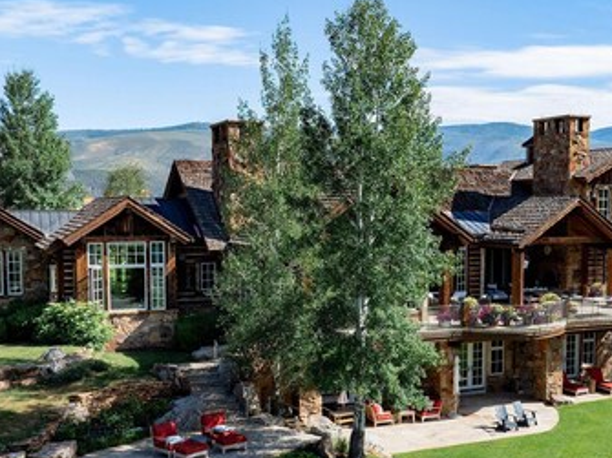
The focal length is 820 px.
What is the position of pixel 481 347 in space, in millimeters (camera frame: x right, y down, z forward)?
(6276, 4245, 28727)

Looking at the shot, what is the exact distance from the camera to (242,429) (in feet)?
73.7

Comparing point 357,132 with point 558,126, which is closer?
point 357,132

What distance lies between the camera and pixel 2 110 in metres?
47.1

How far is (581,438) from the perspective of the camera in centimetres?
2308

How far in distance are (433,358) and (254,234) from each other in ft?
19.6

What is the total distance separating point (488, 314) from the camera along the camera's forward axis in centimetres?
2576

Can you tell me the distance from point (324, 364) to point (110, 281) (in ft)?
42.4

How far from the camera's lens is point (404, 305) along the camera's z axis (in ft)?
70.2

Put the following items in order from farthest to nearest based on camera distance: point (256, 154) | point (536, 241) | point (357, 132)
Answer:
point (536, 241) > point (256, 154) > point (357, 132)

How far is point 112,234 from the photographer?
31.0 metres

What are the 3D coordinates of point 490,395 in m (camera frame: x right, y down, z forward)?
(6.57, 5.92, 28.49)

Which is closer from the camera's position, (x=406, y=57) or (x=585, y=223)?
(x=406, y=57)

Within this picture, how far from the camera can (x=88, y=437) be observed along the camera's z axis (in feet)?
70.7

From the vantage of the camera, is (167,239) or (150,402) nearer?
(150,402)

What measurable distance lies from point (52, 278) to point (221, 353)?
7716mm

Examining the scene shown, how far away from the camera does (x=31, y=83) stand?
47.2 metres

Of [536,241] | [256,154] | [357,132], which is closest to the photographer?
[357,132]

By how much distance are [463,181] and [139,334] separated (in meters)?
13.8

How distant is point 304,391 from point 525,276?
12664 mm

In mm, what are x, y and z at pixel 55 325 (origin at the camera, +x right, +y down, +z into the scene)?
(-8729, 3440, 29780)

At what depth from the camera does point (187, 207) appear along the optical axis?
34291 millimetres

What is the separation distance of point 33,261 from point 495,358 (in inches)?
702
